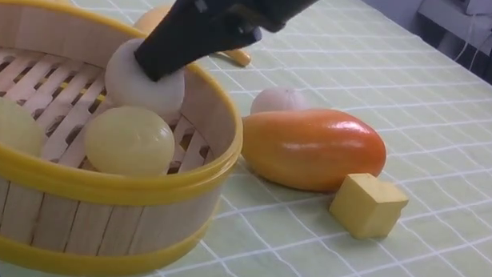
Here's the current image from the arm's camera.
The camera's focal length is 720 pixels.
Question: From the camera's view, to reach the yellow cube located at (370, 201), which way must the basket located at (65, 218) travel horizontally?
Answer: Right.

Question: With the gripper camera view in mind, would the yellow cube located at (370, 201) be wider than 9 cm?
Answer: No.

